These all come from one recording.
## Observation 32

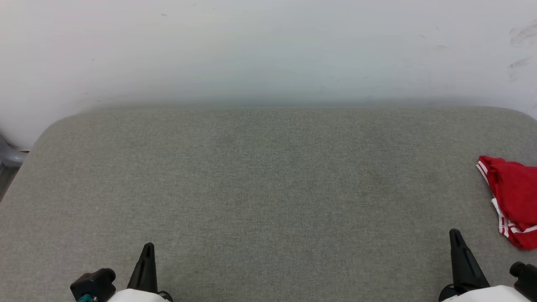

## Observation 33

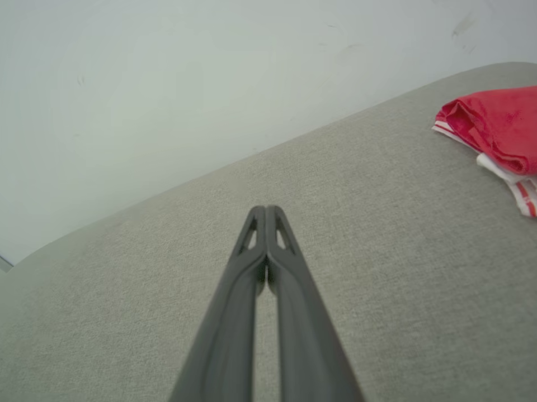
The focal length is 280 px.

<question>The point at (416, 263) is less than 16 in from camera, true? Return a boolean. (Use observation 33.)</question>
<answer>True</answer>
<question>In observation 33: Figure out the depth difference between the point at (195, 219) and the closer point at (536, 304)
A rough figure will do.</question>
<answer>Seen from the camera, the point at (195, 219) lies further off than the point at (536, 304) by about 8 in.</answer>
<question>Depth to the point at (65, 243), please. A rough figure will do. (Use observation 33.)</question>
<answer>The range from the camera to the point at (65, 243) is 22 in.</answer>
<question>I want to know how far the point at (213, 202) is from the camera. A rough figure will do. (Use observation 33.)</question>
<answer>The point at (213, 202) is at a depth of 15 in.</answer>
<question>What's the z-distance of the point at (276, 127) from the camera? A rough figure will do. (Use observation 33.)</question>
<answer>Looking through the camera, the point at (276, 127) is about 25 in away.</answer>
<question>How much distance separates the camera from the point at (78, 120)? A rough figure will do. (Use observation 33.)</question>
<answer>The distance from the camera to the point at (78, 120) is 25 in.</answer>
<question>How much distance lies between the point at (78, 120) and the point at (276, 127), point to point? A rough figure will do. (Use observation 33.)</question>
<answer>The real-world distance between the point at (78, 120) and the point at (276, 127) is approximately 19 in.</answer>
